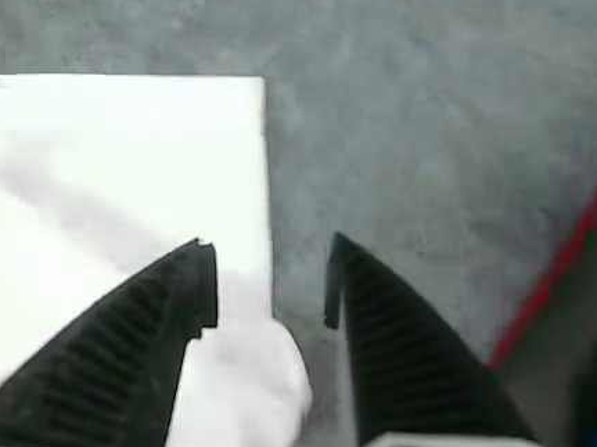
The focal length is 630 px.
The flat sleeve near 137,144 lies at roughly 0.209 m from the camera.
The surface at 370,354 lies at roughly 0.100 m from the camera.
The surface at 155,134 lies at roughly 0.209 m from the camera.
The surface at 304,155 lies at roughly 0.217 m from the camera.
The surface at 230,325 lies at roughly 0.231 m from the camera.
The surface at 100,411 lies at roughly 0.087 m from the camera.
